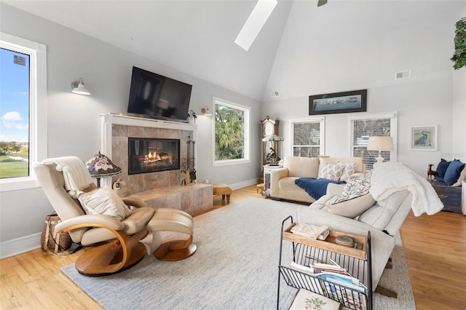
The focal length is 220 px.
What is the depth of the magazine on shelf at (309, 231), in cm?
171.2
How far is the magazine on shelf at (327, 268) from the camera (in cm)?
154.5
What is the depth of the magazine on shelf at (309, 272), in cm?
161.9
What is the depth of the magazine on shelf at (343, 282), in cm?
146.7
